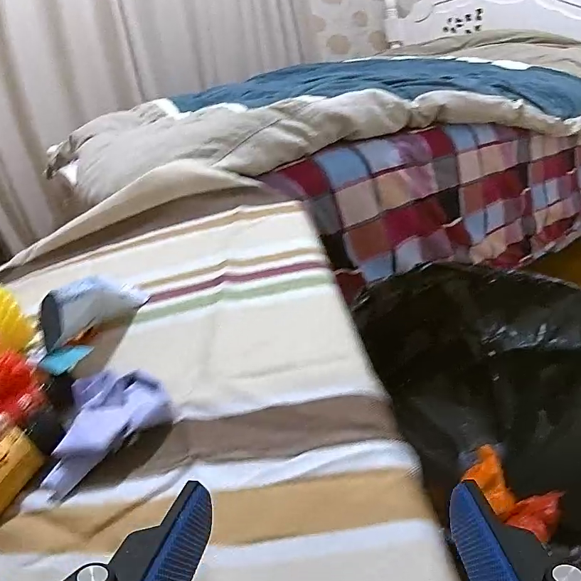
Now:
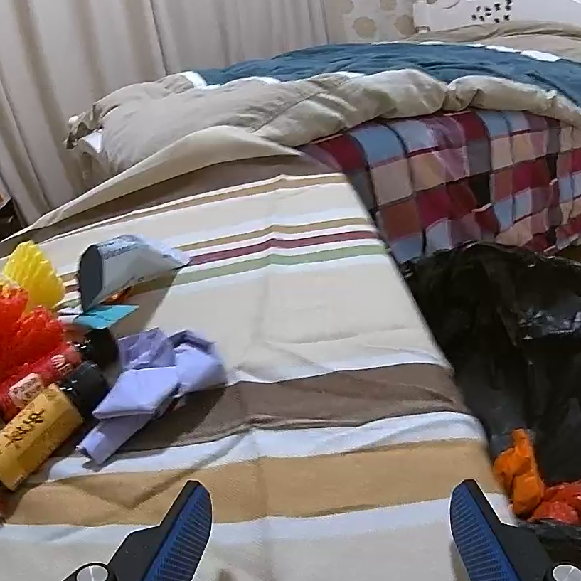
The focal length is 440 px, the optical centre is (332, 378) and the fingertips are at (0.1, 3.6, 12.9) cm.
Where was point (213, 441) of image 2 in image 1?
[161, 475]
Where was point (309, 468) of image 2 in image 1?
[243, 499]
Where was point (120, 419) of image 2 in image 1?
[77, 457]
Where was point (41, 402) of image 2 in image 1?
[6, 444]
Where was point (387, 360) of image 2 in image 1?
[322, 393]
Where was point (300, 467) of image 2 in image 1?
[235, 499]
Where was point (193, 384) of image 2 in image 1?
[141, 422]
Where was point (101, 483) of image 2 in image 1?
[64, 515]
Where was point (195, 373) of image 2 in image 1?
[144, 412]
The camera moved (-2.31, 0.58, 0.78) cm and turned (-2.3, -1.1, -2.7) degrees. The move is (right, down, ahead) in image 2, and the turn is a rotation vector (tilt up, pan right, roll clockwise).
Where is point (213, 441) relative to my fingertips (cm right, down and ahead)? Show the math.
Same point in image 1: (161, 475)
Lens distortion: too large to triangulate
Depth ≈ 16.1 cm
Right of the camera ≈ -4.5 cm
Down from the camera ≈ 2.4 cm
From the fingertips = (right, down, depth) − fingertips = (-4.5, 2.4, 16.1) − (0.1, 3.6, 12.9) = (-4.6, -1.2, 3.2) cm
Between the fingers? no
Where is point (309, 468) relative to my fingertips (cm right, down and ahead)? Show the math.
Same point in image 1: (243, 499)
Lens distortion: small
Without the rotation = (243, 499) rotated by (2.3, 1.1, 2.7) degrees = (247, 476)
Shift in x = 247 − 309 = -62 px
Pixels from centre = 247 − 332 = -85 px
Depth = (focal length × move right − pixels from centre × move ahead) / shift = (440 × (-2.31) − (-85) × 0.78) / (-62) = (-1016.4 − (-66.3)) / (-62) = -950.1 / (-62) = 15.3 cm
Right of the camera = (x − centre x) × depth / focal length = (309 − 332) × 15.3 / 440 = -0.8 cm
Down from the camera = (y − centre y) × depth / focal length = (468 − 378) × 15.3 / 440 = 3.1 cm
From the fingertips = (right, down, depth) − fingertips = (-0.8, 3.1, 15.3) − (0.1, 3.6, 12.9) = (-0.9, -0.5, 2.4) cm
Between the fingers? no
